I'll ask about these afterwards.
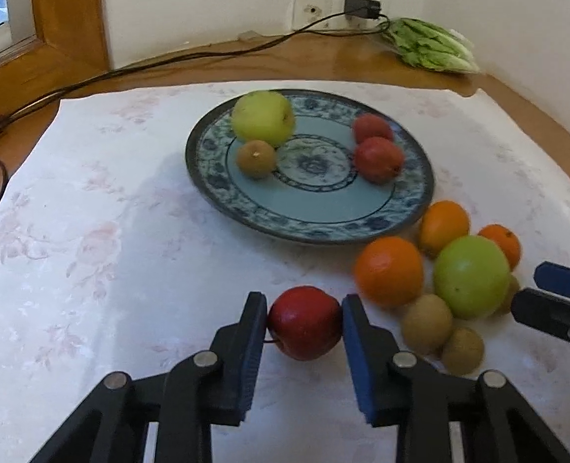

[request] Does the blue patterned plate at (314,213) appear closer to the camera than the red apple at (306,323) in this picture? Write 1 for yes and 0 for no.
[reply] 0
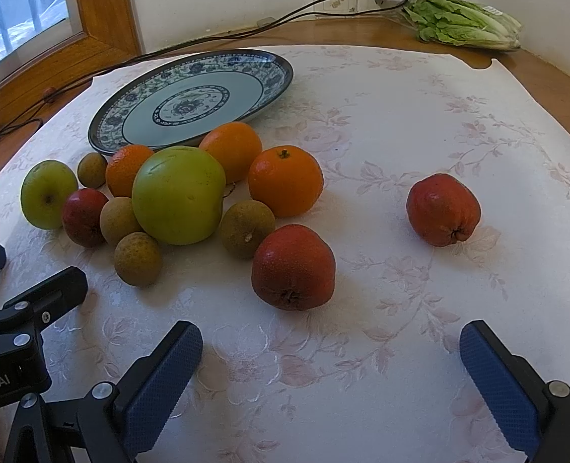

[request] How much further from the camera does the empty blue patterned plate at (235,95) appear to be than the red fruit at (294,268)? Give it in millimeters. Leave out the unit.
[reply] 136
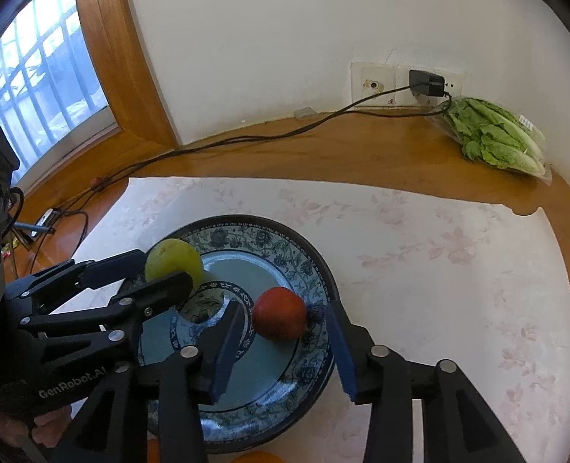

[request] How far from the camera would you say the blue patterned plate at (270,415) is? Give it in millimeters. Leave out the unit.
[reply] 98
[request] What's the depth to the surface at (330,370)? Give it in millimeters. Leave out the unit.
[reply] 105
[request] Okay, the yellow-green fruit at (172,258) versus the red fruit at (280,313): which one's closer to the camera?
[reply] red fruit
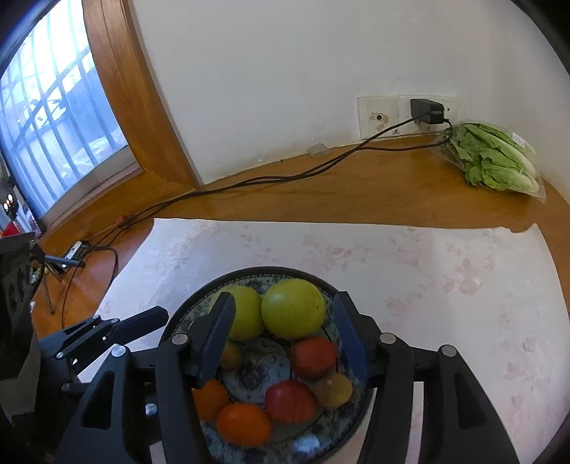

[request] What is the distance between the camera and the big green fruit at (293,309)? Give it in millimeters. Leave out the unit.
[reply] 134
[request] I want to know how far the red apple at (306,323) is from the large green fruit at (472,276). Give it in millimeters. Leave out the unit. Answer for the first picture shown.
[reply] 81
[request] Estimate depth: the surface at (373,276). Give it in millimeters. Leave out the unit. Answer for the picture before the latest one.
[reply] 160
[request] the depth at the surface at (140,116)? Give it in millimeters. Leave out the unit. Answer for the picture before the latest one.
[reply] 324
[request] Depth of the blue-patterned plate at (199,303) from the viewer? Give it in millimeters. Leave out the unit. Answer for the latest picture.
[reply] 187
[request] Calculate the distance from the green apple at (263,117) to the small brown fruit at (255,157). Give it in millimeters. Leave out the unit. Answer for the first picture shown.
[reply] 30
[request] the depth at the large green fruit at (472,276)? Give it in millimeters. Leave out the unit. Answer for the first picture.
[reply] 120
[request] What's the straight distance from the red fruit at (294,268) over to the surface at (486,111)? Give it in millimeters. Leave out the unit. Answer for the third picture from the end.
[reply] 223
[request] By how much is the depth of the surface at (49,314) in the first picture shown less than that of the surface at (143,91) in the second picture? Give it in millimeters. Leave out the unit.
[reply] 142
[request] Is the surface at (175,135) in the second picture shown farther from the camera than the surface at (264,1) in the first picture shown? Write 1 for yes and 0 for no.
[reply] 0
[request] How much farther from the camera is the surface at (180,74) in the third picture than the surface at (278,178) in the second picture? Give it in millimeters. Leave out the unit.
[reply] 165
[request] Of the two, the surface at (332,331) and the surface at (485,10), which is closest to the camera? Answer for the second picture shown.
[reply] surface at (332,331)
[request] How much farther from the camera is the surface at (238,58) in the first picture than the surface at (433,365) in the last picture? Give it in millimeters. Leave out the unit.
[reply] 315
